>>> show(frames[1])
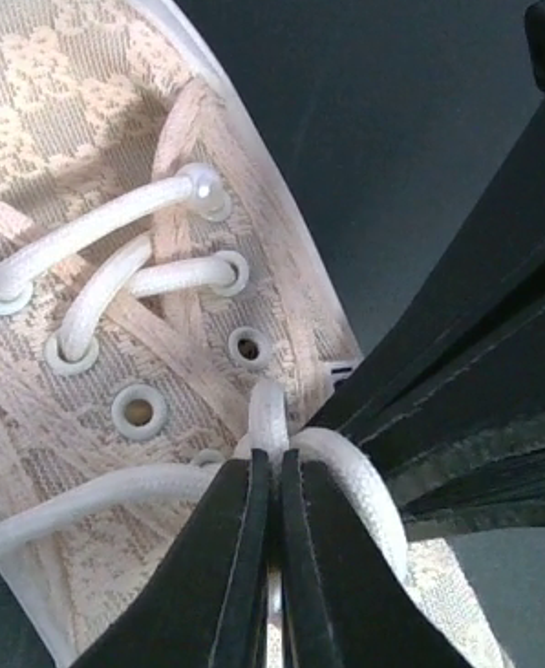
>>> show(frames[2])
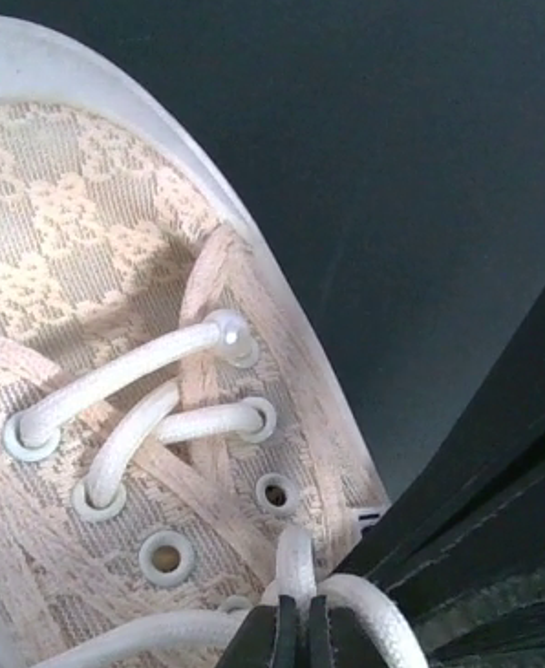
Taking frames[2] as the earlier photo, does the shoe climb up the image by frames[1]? yes
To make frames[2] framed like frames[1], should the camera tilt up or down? down
